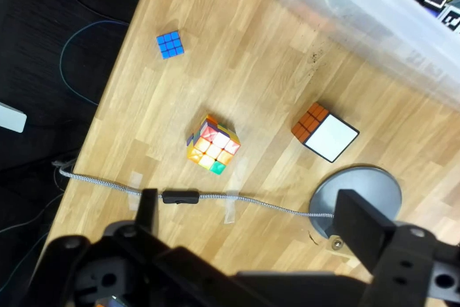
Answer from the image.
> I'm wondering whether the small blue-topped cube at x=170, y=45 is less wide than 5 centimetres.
yep
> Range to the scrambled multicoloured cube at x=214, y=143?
~44.1 centimetres
